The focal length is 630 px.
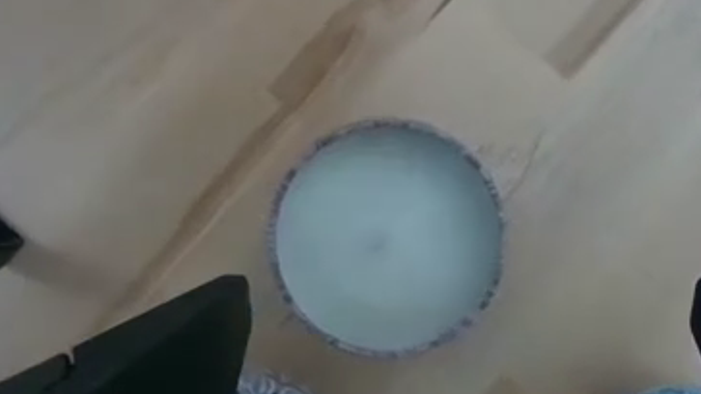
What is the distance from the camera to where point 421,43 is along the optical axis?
193mm

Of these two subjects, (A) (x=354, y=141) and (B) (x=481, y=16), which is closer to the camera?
(A) (x=354, y=141)

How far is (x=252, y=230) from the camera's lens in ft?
0.64

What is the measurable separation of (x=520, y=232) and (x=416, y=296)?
0.158 ft

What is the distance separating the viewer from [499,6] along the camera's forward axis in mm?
193

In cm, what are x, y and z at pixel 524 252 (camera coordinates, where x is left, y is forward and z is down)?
(-5.4, 18.9, 1.7)

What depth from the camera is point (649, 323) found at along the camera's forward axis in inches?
7.35

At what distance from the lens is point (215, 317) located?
0.09 meters

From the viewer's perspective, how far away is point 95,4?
0.650ft

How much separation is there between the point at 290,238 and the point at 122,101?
75 millimetres

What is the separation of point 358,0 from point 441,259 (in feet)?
0.29

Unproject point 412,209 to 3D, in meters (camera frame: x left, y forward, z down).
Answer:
(-0.016, 0.160, 0.003)

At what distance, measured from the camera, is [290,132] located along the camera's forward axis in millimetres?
194

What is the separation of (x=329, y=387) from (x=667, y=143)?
13.0 cm

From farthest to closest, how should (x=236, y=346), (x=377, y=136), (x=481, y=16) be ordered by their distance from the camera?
(x=481, y=16) → (x=377, y=136) → (x=236, y=346)

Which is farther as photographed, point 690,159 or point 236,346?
point 690,159

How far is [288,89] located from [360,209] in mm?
54

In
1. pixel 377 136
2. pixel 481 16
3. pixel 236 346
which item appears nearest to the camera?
pixel 236 346

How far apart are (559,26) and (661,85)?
0.125 ft

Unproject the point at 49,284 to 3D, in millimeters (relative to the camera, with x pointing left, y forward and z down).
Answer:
(89, 196, 26)

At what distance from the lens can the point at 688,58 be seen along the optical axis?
189mm

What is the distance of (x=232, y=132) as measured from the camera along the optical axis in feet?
0.64
